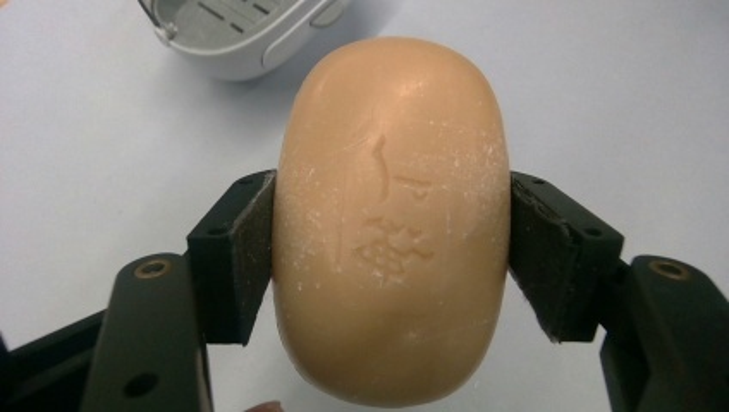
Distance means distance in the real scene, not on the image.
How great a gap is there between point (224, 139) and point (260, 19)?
0.228ft

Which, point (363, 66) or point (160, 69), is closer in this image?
point (363, 66)

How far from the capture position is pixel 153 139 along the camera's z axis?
0.713 ft

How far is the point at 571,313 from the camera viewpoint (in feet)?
0.251

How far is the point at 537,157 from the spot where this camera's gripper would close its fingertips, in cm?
14.9

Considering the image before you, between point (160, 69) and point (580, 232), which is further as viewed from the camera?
point (160, 69)

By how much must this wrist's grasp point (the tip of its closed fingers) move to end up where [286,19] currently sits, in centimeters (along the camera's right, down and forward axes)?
(-4.3, -8.6, 7.2)

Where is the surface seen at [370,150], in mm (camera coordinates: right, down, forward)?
(1, -13, 83)

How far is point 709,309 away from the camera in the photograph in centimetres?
6.1

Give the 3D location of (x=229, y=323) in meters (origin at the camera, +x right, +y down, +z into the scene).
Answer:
(-0.028, 0.024, 0.078)

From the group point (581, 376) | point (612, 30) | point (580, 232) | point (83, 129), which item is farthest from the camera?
point (612, 30)

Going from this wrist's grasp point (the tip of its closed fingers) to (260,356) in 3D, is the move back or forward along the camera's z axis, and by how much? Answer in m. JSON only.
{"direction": "forward", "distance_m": 0.083}

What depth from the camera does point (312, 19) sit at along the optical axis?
0.189 m

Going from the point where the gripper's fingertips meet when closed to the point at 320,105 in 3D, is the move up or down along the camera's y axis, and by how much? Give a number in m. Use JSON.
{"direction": "up", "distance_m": 0.020}

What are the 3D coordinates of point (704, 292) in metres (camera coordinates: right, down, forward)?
(0.059, 0.015, 0.065)

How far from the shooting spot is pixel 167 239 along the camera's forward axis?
204 millimetres

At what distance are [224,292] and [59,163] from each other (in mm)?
205

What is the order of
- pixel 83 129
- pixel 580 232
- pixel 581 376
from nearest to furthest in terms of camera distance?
pixel 580 232 < pixel 581 376 < pixel 83 129

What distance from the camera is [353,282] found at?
81mm

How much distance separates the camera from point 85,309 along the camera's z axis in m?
0.194

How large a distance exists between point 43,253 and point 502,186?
0.776 ft

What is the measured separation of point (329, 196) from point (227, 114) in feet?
0.542

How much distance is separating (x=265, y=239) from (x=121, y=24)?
22.9cm

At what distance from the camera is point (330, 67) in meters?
0.096

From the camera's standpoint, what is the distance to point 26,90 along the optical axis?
0.730ft

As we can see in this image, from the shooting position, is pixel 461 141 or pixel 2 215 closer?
pixel 461 141

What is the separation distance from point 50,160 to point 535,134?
28.3 cm
